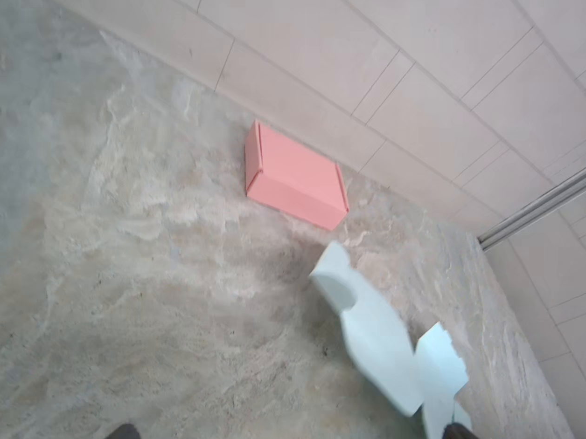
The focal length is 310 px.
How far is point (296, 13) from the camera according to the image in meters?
0.505

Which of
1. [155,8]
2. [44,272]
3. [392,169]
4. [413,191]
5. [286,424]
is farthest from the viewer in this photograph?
[413,191]

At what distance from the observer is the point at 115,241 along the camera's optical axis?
0.289 m

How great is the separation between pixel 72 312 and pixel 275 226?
0.817ft

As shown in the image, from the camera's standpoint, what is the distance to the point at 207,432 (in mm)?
234

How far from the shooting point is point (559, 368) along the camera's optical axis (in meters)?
0.662

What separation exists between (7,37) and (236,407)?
43.8cm

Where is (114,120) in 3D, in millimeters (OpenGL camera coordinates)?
(-207, 104, -376)

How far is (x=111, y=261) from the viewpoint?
0.904 ft

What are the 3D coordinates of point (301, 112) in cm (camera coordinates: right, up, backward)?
(1.5, 18.1, -60.9)

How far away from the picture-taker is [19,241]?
9.64 inches

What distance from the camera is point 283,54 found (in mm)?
542

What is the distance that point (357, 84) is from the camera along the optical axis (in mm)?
586

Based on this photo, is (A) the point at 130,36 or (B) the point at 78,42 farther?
(A) the point at 130,36

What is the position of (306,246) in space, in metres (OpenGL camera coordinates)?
(0.019, -0.039, -0.443)

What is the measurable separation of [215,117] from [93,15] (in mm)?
205

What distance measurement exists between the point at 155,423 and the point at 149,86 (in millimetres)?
397

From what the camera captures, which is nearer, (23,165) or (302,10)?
(23,165)

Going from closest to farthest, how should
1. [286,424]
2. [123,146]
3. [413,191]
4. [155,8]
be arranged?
1. [286,424]
2. [123,146]
3. [155,8]
4. [413,191]

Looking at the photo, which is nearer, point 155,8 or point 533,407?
point 155,8

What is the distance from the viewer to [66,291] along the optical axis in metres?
0.241

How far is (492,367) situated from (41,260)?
659 mm

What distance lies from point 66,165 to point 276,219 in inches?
9.44
